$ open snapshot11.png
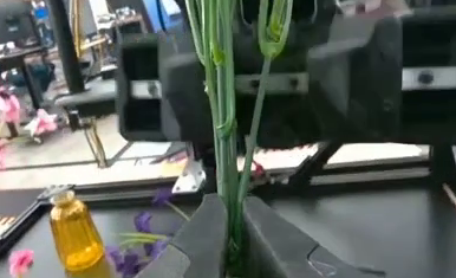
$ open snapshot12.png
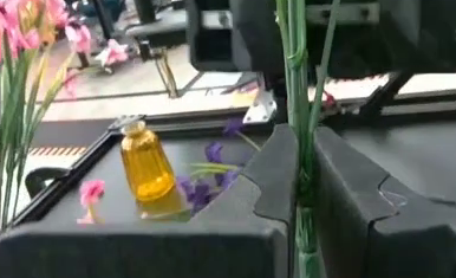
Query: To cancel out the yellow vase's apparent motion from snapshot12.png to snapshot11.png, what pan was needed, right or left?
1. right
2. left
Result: 2
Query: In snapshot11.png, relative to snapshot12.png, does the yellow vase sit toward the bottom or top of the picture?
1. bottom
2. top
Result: 1
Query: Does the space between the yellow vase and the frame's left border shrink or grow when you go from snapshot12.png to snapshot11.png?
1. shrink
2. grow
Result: 1
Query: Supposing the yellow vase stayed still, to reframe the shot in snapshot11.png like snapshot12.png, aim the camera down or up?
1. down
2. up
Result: 1
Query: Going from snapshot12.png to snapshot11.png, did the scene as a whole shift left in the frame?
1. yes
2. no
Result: 1
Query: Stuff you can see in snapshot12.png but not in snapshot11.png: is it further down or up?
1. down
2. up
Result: 1
